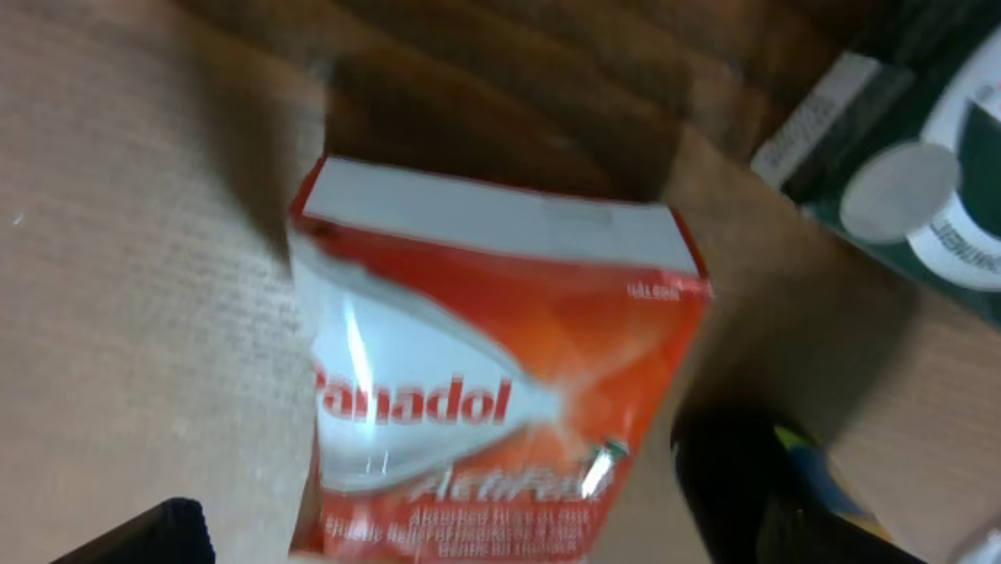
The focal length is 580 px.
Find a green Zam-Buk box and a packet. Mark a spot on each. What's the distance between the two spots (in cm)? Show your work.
Green Zam-Buk box: at (898, 153), depth ≈ 9.2 cm
Packet: at (504, 301), depth ≈ 9.2 cm
Offset across the image ≈ 6.8 cm
Depth offset = 9.2 - 9.2 = 0.0 cm
Total distance = √(offset across the image² + depth offset²) = √(6.8² + 0.0²) = 6.8 cm
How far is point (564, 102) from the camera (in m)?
0.109
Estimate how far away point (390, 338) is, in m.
0.090
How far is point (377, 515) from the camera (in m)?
0.112
